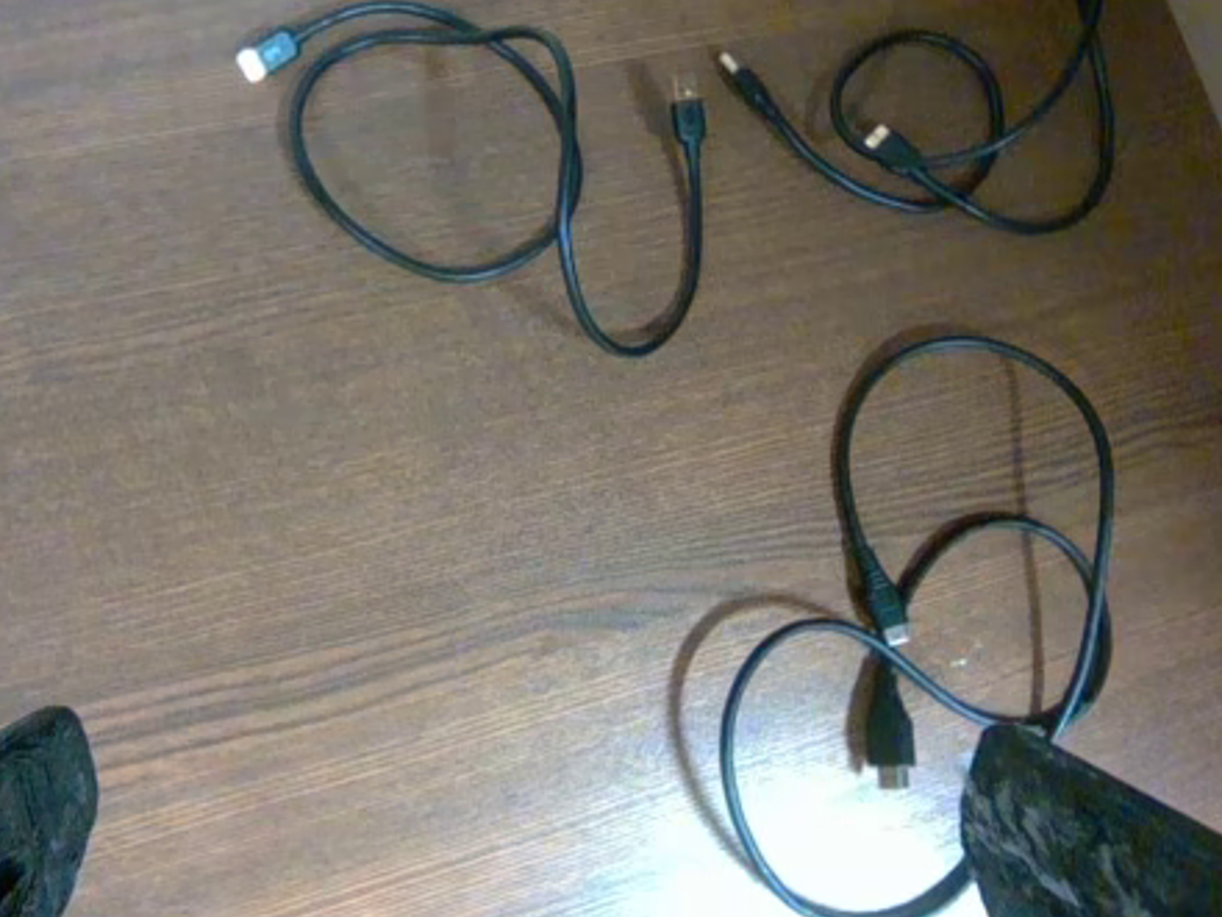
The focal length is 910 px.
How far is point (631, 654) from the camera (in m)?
0.407
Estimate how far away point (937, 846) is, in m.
0.415
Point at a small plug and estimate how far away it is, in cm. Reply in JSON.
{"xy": [887, 715], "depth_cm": 42.0}
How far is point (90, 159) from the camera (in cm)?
41.3
